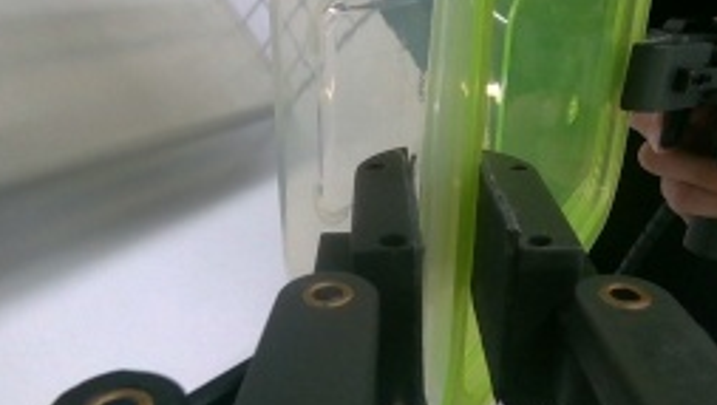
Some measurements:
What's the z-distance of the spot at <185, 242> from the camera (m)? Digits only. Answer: 0.357
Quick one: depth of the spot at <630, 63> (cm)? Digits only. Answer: 21.1
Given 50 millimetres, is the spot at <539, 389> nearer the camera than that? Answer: No.
